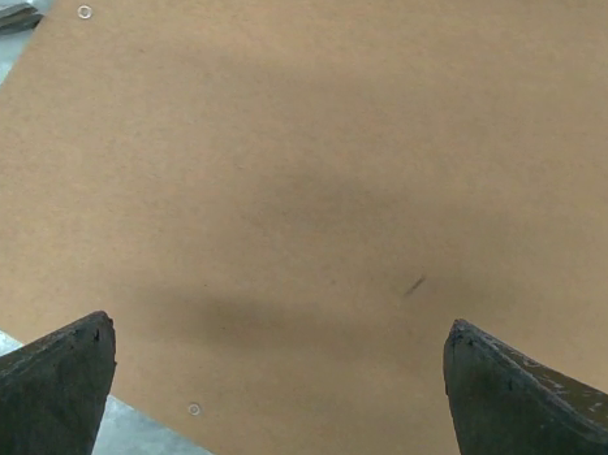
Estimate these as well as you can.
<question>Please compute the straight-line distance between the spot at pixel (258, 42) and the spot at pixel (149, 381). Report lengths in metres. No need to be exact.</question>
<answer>roughly 0.14 m</answer>
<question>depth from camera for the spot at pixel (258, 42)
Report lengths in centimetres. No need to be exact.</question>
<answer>Estimated at 21 cm.</answer>
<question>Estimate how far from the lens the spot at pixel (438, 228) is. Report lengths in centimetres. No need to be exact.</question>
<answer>Around 23 cm.</answer>
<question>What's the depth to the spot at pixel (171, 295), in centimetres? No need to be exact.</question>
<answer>Somewhere near 22 cm.</answer>
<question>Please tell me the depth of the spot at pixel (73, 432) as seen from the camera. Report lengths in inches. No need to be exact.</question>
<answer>Roughly 5 in from the viewpoint.</answer>
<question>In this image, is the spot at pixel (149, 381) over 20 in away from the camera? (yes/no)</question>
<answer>no</answer>
